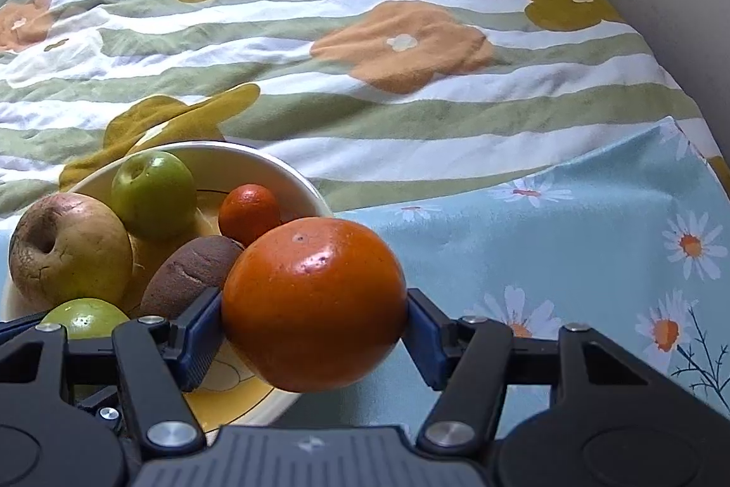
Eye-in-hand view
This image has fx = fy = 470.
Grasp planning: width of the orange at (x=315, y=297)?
~5.0cm
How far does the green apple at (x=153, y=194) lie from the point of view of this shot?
~25.6cm
